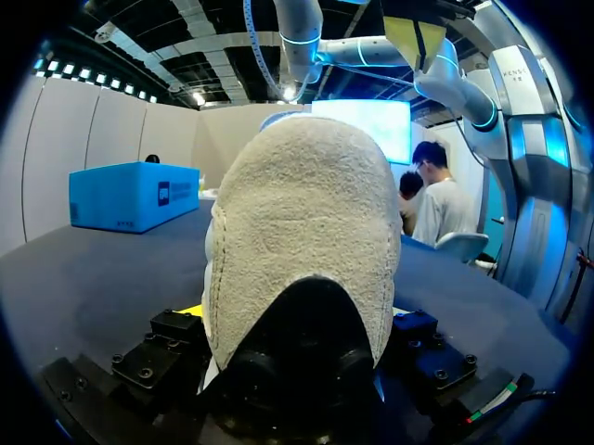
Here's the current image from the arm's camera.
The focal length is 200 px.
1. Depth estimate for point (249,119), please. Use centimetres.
218 centimeters
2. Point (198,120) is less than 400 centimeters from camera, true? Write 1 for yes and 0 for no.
1
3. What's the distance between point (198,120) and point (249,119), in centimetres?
81 centimeters
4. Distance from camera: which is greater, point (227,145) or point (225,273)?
point (227,145)
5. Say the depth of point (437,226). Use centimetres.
70 centimeters
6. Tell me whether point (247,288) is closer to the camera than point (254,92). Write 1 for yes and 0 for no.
1
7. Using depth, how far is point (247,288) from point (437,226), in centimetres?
91 centimeters
